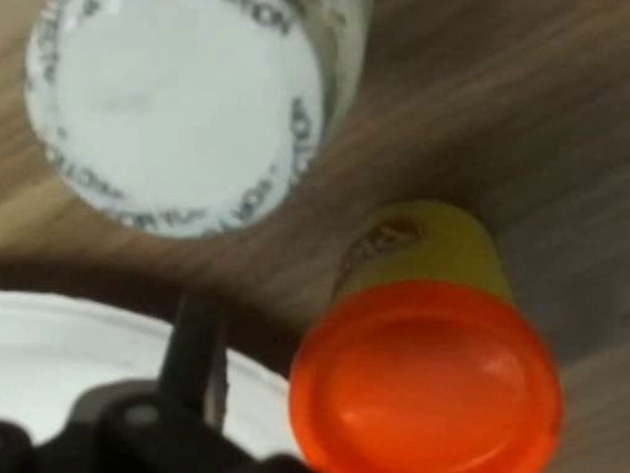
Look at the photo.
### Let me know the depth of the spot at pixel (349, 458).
179mm

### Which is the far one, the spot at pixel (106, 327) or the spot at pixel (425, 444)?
The spot at pixel (106, 327)

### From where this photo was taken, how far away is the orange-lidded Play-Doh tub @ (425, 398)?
172mm

